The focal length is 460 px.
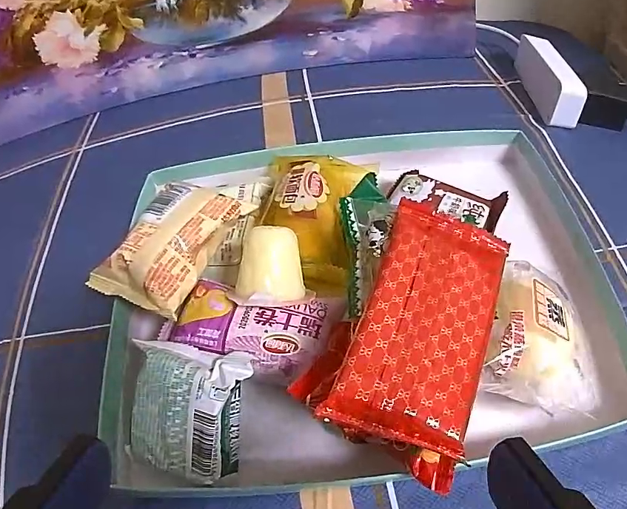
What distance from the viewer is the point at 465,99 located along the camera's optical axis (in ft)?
1.339

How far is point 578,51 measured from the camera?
48.7 centimetres

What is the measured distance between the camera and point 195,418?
195 millimetres

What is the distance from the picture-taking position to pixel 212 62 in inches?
17.79

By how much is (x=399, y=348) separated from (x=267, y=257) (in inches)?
3.59

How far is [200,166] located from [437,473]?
0.871ft

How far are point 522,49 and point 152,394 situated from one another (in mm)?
470

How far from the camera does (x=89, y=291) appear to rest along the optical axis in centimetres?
30.1

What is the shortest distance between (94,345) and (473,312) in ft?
0.767

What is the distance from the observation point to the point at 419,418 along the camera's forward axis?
15.8 centimetres

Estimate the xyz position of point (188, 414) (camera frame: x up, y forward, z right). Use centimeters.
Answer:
(-7.4, 19.6, -5.8)

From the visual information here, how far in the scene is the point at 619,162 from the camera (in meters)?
0.343

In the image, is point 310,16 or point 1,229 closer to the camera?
point 1,229

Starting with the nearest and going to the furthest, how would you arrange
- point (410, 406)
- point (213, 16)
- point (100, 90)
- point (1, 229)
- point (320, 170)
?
point (410, 406) → point (320, 170) → point (1, 229) → point (213, 16) → point (100, 90)

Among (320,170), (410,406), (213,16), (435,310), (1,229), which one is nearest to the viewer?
(410,406)

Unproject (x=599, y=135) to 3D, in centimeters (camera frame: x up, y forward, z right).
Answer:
(12.3, 36.8, 27.7)

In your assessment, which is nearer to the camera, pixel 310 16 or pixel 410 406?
pixel 410 406

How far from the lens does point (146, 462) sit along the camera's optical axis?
202 mm

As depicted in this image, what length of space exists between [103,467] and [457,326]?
0.473 ft

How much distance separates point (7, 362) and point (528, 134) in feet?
1.529

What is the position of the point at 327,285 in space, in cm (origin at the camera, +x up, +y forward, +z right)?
(-1.8, 25.4, 0.8)

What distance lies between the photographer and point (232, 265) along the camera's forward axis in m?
0.287

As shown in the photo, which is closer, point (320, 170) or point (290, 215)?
point (290, 215)
